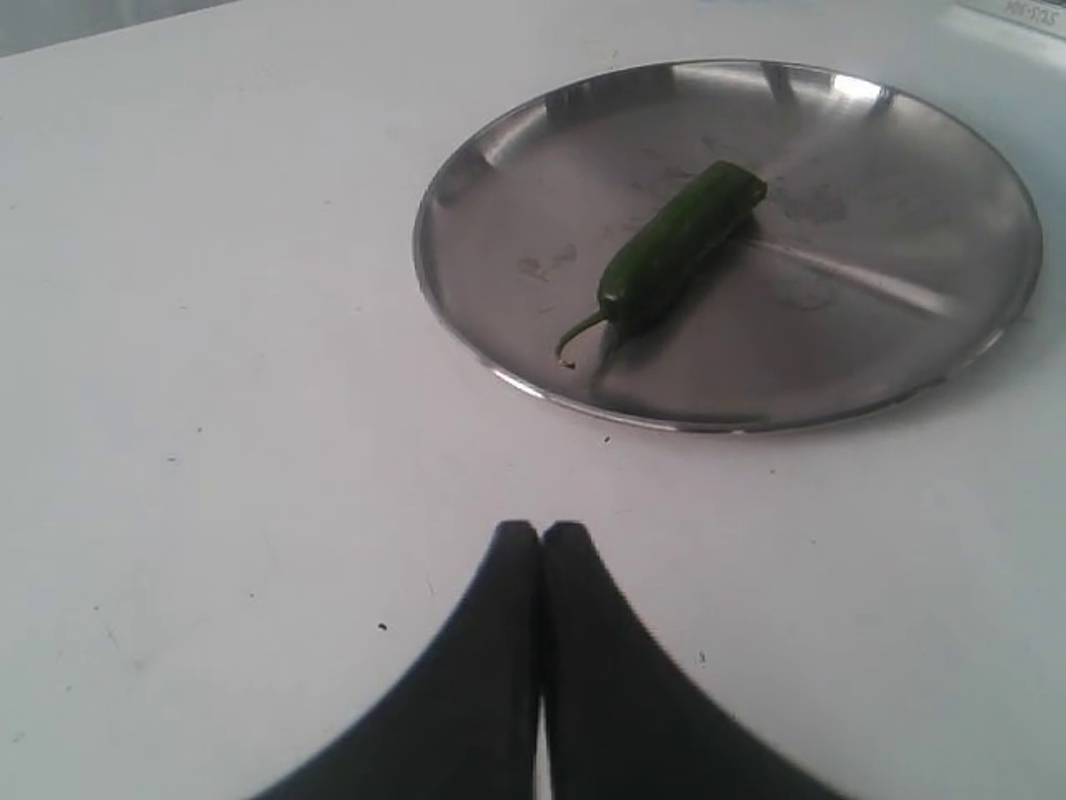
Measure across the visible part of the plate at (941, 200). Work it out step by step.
Physical size ≈ 26.2 cm
Edge pixels: (413, 246), (1041, 246)
Apparent size = 1041 - 413 = 628 px
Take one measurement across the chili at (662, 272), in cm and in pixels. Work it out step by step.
Physical size ≈ 3.2 cm
Edge pixels: (627, 242), (684, 291)
Apparent size = √((684 - 627)² + (291 - 242)²) = 75 px
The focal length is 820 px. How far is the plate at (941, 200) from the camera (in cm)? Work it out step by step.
Distance = focal length · physical size / apparent size = 820 · 26.2 / 628 = 34.2 cm
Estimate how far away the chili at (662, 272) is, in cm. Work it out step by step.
Distance = focal length · physical size / apparent size = 820 · 3.2 / 75 = 35.0 cm
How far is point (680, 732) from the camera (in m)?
0.068
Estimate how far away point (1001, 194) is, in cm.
35.3
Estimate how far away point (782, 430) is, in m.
0.281
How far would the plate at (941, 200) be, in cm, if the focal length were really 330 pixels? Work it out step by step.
Distance = focal length · physical size / apparent size = 330 · 26.2 / 628 = 13.8 cm
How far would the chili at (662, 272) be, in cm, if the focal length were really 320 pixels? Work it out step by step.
Distance = focal length · physical size / apparent size = 320 · 3.2 / 75 = 13.7 cm
